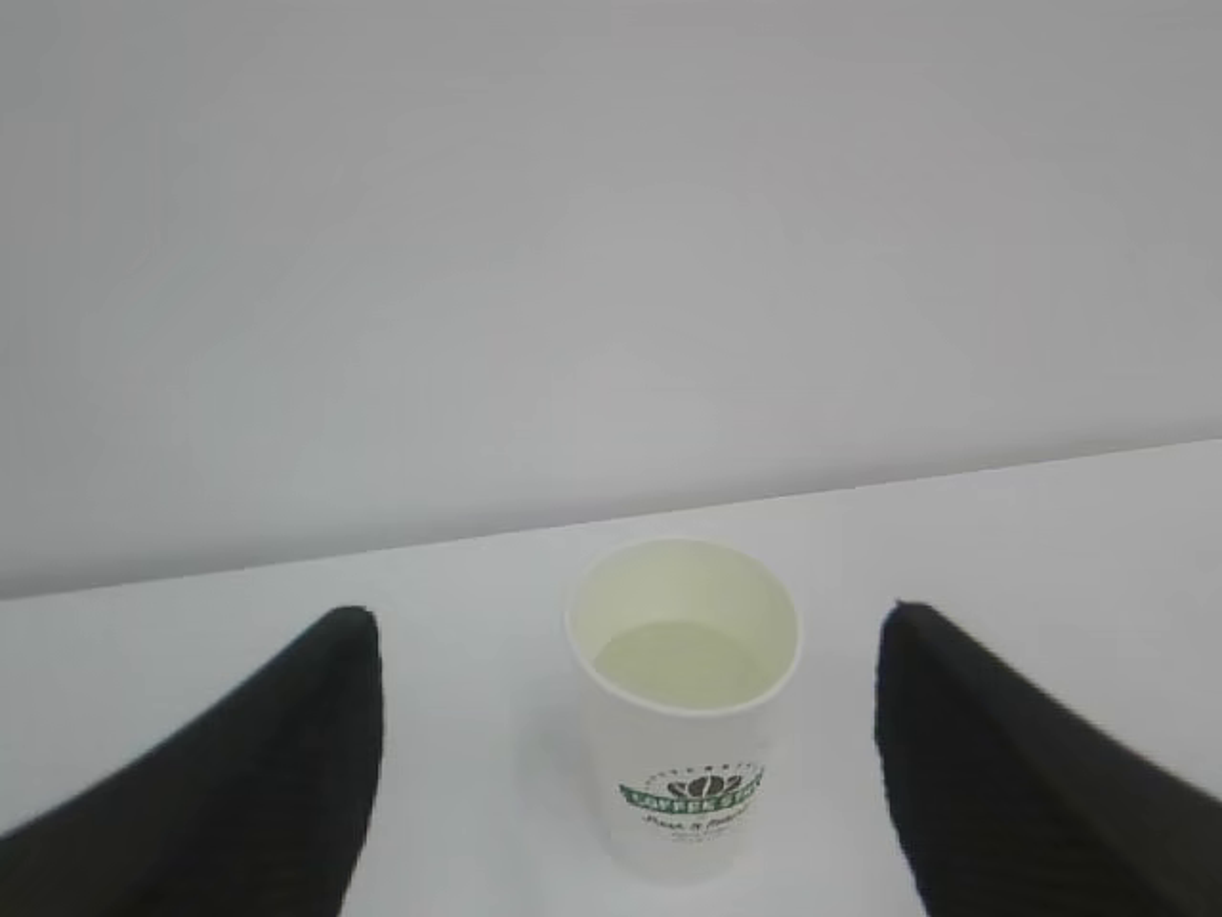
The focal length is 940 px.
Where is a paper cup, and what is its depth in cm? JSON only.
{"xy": [680, 763], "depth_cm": 31.1}
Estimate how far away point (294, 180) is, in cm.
42.5
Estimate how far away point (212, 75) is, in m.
0.393
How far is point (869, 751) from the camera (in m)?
0.419
